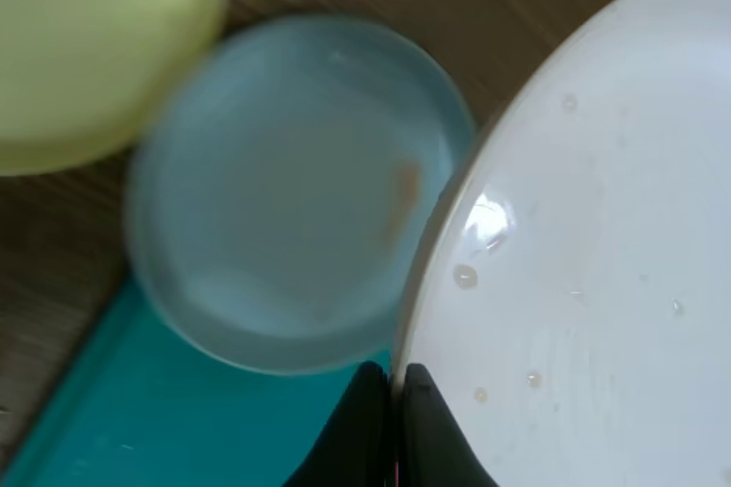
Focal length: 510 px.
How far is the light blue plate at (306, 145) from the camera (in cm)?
28.6
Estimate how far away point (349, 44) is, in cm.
29.0
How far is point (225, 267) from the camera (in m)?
0.272
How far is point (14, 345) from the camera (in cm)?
23.5
